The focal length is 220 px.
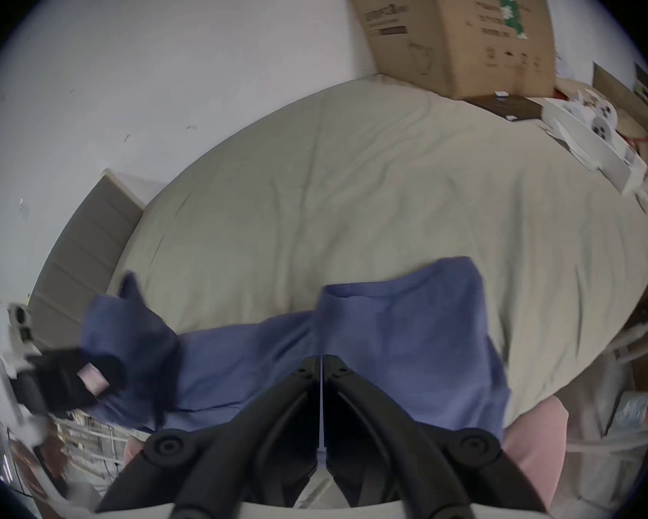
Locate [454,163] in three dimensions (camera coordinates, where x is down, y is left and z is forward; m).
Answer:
(-0.151, -0.202, 0.279)

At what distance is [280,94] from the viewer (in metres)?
0.816

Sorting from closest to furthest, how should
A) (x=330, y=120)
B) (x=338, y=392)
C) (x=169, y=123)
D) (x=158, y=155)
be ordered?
(x=338, y=392) < (x=330, y=120) < (x=169, y=123) < (x=158, y=155)

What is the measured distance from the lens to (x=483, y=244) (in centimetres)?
20.0

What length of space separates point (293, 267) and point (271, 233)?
85 mm

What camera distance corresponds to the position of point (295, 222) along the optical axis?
0.323 meters

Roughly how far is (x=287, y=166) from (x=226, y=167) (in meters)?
0.311

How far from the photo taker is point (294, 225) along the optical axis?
0.321m

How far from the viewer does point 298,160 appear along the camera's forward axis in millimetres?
435

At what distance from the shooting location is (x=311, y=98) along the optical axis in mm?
752

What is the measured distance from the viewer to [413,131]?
14.15 inches

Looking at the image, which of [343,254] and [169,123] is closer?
[343,254]

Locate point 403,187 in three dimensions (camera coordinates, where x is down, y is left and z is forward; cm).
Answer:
(-10.3, -11.3, 28.6)

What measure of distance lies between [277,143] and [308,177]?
0.886ft

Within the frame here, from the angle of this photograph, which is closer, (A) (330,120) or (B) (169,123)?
(A) (330,120)

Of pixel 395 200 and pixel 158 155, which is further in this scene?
pixel 158 155

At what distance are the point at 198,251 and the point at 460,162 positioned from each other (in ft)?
1.655

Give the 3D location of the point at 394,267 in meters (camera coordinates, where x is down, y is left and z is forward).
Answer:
(0.009, -0.076, 0.227)

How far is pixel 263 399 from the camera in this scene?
0.064 meters

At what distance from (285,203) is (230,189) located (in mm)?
227

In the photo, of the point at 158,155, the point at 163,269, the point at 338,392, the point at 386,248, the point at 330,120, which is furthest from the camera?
the point at 158,155

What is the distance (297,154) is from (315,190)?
16.9cm

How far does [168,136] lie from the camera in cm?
80.7
